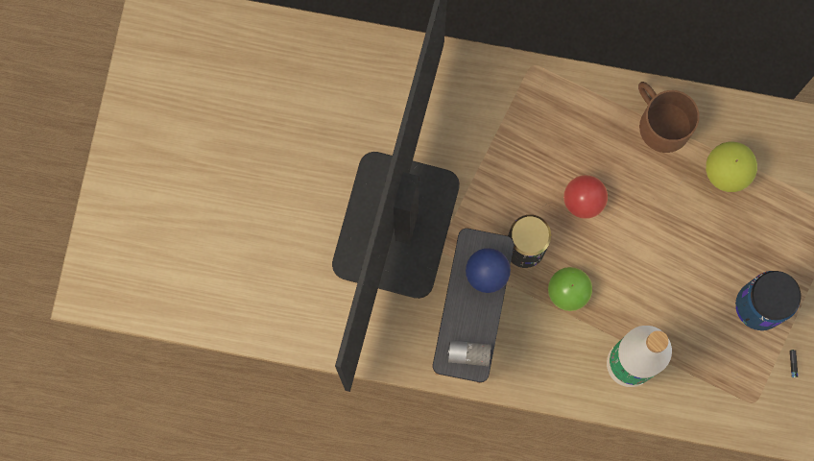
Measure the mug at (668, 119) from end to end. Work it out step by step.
Physical size: about 10.1 cm
Edges: (668, 91), (670, 152)
Size in pixels = sqrt((670 - 668)^2 + (152 - 91)^2) = 61 px
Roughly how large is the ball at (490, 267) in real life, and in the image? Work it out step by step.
Physical size: about 6.5 cm
Edges: (472, 286), (503, 255)
Size in pixels = sqrt((503 - 472)^2 + (286 - 255)^2) = 44 px
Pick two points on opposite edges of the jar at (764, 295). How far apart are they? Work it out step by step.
Physical size: about 8.1 cm
Edges: (753, 278), (782, 322)
Size in pixels = sqrt((782 - 753)^2 + (322 - 278)^2) = 53 px
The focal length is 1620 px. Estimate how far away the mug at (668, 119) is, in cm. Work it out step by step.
Distance = focal length * physical size / size in pixels = 1620 * 10.1 / 61 = 268.2 cm
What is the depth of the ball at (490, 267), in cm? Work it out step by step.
Distance = focal length * physical size / size in pixels = 1620 * 6.5 / 44 = 239.3 cm
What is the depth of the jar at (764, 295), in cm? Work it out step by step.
Distance = focal length * physical size / size in pixels = 1620 * 8.1 / 53 = 247.6 cm
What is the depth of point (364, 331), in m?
2.48
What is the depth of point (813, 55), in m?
3.12
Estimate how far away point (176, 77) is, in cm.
271.2
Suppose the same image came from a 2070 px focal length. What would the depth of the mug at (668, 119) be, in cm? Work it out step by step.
Distance = focal length * physical size / size in pixels = 2070 * 10.1 / 61 = 342.7 cm
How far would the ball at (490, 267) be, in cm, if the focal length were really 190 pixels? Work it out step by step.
Distance = focal length * physical size / size in pixels = 190 * 6.5 / 44 = 28.1 cm
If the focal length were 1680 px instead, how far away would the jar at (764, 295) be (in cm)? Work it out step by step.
Distance = focal length * physical size / size in pixels = 1680 * 8.1 / 53 = 256.8 cm
